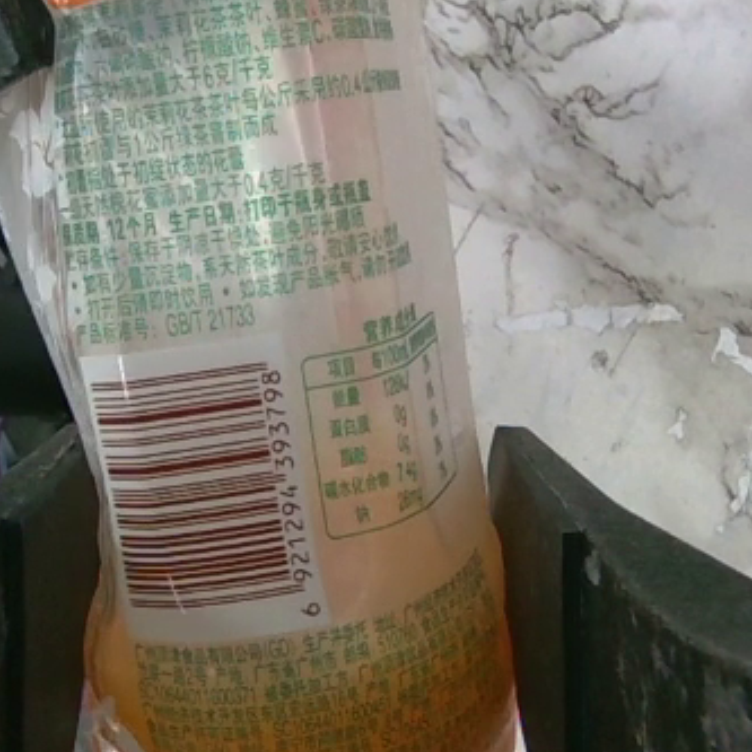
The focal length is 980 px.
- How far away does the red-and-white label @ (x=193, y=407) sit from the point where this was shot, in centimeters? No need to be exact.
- 11 centimeters.
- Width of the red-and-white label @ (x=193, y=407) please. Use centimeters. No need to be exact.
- 2 centimeters.
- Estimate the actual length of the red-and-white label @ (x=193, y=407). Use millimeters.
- 33 millimeters.
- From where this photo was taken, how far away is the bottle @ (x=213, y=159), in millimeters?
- 104 millimeters.
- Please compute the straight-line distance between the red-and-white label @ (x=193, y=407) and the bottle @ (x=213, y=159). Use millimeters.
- 27 millimeters.
